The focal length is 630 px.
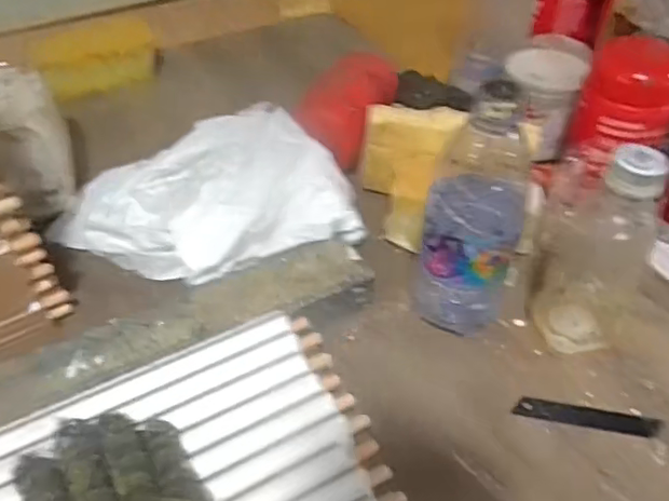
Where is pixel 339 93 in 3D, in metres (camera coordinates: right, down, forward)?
(0.005, -0.149, 0.599)

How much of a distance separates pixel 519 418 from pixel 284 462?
0.557 ft

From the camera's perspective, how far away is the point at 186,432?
380 millimetres

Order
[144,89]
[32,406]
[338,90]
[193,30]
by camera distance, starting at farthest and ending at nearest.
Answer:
[193,30] → [144,89] → [338,90] → [32,406]

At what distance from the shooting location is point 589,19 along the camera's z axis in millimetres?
680

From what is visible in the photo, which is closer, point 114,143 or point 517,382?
point 517,382

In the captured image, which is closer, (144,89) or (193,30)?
(144,89)

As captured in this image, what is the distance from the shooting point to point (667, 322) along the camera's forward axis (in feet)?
1.603

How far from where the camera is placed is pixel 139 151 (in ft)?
2.142

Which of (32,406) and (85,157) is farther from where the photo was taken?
(85,157)

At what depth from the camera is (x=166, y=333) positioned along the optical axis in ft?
1.440

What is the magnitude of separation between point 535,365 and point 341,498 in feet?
0.620

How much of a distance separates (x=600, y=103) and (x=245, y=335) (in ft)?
1.221

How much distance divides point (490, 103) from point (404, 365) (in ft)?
0.661

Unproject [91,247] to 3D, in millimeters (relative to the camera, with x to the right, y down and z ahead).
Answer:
(-202, -2, 524)

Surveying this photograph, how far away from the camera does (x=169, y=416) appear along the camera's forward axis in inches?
15.25

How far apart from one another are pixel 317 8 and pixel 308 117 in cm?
33.8

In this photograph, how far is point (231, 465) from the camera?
36.9cm

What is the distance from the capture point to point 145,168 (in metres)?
0.566

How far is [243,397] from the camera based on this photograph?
1.320 ft

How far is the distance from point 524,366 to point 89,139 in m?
0.480

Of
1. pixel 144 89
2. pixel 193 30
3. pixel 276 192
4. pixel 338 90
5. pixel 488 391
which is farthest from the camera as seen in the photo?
pixel 193 30

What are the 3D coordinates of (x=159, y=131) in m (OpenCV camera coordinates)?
(-0.187, -0.127, 0.673)
